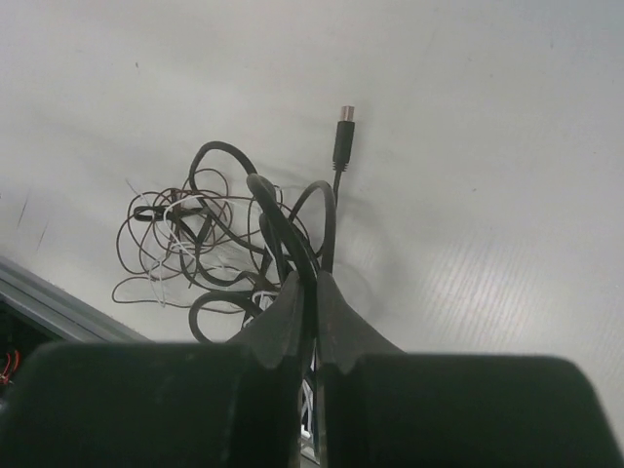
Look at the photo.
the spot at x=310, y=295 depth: 11.8 centimeters
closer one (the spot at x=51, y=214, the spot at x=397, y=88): The spot at x=397, y=88
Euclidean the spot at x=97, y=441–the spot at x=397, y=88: 36.7 centimeters
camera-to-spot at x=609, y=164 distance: 30.4 centimeters
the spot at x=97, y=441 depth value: 2.9 centimeters
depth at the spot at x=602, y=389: 29.8 centimeters
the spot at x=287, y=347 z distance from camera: 7.6 centimeters
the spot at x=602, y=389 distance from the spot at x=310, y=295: 30.8 centimeters
